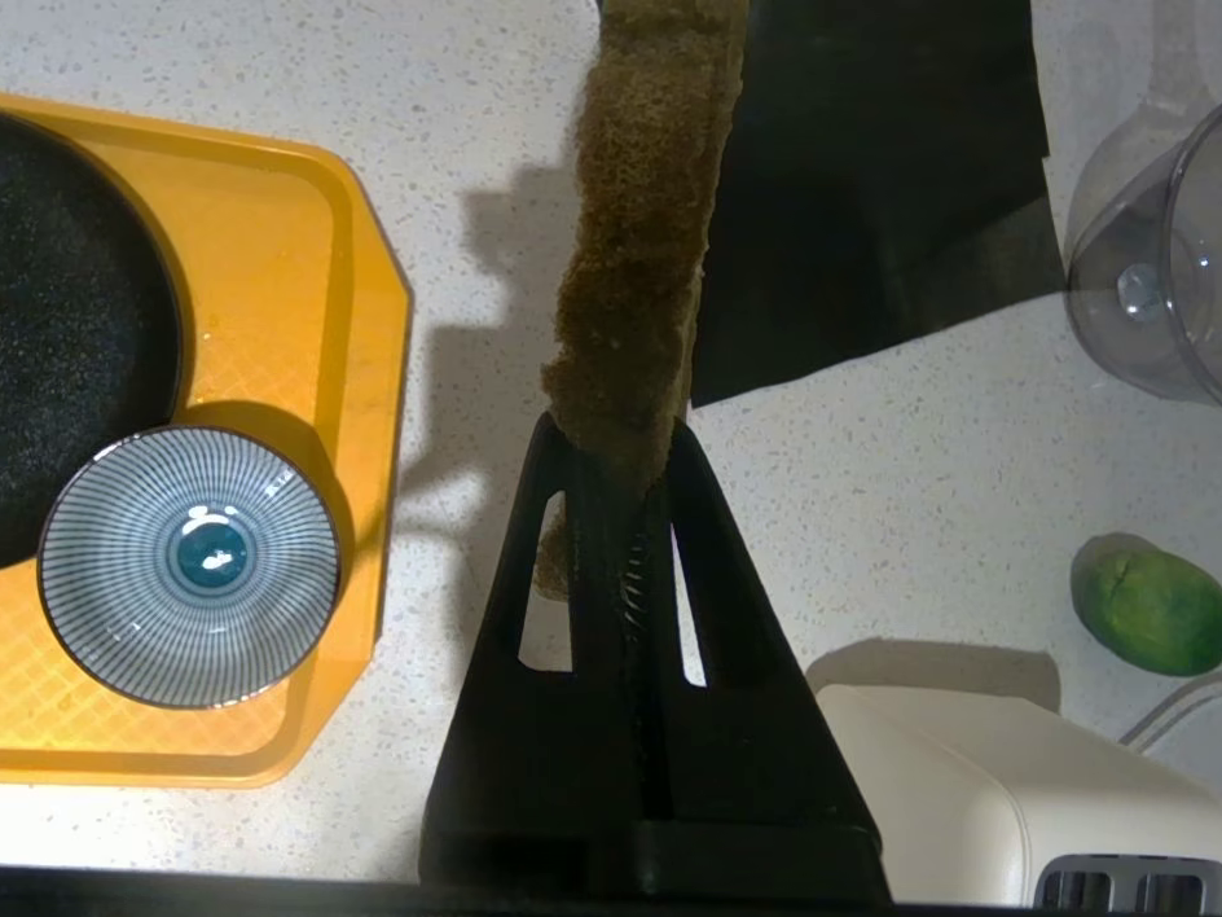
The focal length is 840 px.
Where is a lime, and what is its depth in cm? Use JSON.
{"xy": [1152, 606], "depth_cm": 43.9}
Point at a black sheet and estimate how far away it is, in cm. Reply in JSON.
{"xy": [862, 181], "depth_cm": 45.4}
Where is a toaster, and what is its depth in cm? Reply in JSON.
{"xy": [1032, 790], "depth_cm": 30.9}
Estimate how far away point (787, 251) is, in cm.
44.7
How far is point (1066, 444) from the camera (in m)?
0.49
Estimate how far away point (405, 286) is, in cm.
41.0
